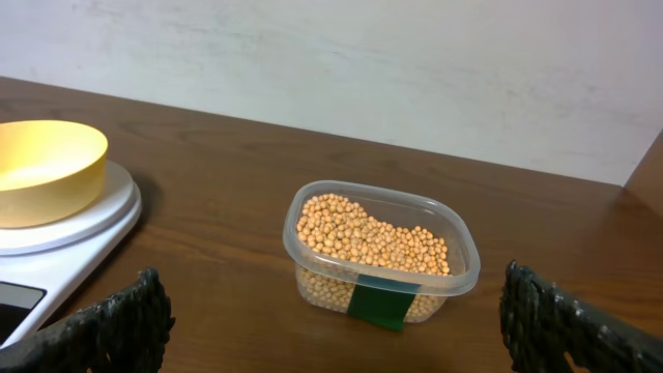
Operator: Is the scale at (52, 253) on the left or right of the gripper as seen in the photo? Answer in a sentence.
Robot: To grasp the scale at (52, 253), the jaws have to slide left.
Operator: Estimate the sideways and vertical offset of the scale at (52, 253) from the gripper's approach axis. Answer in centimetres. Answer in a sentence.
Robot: In the gripper frame, pointing the fingers straight at the scale at (52, 253) calls for a shift of 22.4 centimetres to the left and 9.1 centimetres down.
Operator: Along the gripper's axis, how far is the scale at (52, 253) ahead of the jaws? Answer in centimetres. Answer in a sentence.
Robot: The approach depth from the fingertips to the scale at (52, 253) is about 14.8 centimetres.
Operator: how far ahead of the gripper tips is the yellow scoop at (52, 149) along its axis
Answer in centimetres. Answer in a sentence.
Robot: Along the tool axis, the yellow scoop at (52, 149) sits beyond the tool tip by 22.5 centimetres.
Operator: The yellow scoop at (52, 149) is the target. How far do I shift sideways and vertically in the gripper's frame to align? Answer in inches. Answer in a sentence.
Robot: The in-plane displacement from the gripper axis to the yellow scoop at (52, 149) amounts to 10.3 inches to the left and 1.1 inches down.
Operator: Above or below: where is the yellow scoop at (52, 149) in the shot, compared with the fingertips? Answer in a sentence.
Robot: The yellow scoop at (52, 149) appears above the fingertips in the shot.
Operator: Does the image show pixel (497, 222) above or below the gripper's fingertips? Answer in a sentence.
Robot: In the image, pixel (497, 222) is above the gripper's fingertips.
